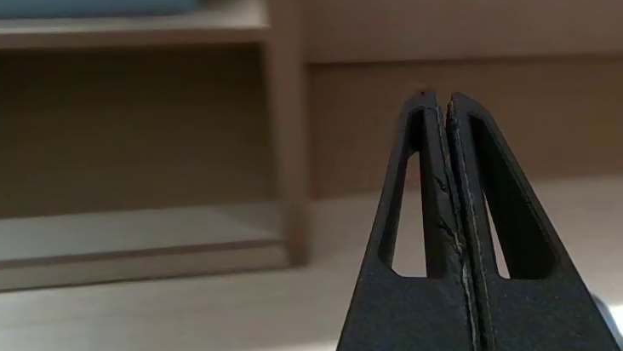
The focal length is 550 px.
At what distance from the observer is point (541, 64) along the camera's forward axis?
1219 millimetres

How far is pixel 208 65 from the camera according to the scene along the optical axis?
1.118 meters

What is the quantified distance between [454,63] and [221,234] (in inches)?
27.17

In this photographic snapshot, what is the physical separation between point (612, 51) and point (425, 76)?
0.487 m

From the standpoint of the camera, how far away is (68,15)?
59.5 cm

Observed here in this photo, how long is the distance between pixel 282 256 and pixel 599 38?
3.008 feet

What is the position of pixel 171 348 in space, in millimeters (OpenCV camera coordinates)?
(-185, 233, 812)

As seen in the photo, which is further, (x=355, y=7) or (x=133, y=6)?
(x=355, y=7)

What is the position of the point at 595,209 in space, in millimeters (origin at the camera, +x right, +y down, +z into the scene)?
(505, 62, 926)

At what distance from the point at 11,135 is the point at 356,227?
0.593 meters

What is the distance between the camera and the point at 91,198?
903 millimetres

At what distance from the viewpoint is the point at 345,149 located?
1058 mm

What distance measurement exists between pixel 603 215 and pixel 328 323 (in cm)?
51.4

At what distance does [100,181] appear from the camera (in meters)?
0.927

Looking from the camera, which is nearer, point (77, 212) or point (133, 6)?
point (133, 6)

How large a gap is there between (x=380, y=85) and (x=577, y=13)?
0.486m

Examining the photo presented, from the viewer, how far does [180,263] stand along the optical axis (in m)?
0.862

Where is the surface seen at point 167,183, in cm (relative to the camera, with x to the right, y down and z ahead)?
(-22.0, 1.0, 91.4)

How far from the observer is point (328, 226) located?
937 millimetres

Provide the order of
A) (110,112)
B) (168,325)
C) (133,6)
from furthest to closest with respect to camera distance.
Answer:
1. (110,112)
2. (168,325)
3. (133,6)

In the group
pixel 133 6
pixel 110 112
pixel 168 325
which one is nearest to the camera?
pixel 133 6

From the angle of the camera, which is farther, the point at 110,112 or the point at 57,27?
the point at 110,112

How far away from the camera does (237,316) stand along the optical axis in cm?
83.7
